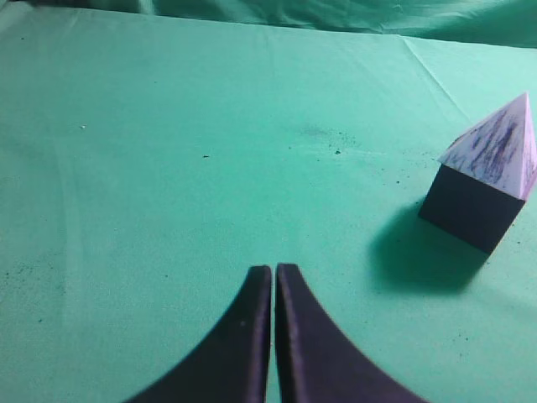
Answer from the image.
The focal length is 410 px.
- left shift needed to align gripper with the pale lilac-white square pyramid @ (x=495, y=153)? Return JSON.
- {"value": false}
